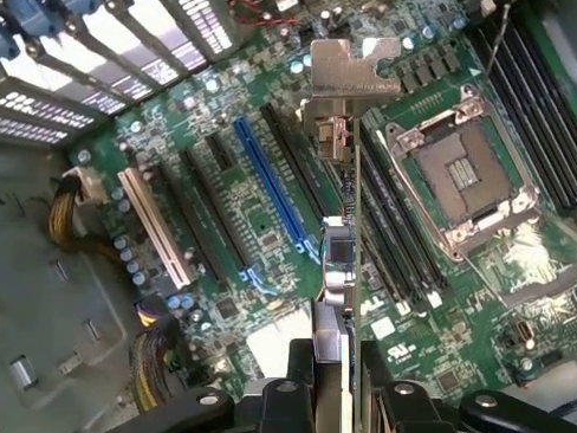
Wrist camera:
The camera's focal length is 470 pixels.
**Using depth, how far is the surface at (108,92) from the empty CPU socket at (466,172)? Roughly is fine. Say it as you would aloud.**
Nine inches

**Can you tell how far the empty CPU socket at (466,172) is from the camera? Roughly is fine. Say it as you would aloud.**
Twelve inches

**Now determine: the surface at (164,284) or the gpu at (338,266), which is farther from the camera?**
The surface at (164,284)

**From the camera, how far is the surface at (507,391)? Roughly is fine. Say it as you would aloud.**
Twelve inches

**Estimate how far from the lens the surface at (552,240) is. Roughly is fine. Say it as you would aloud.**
Twelve inches

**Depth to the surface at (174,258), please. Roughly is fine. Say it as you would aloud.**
Twelve inches

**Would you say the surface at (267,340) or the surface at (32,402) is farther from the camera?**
The surface at (267,340)

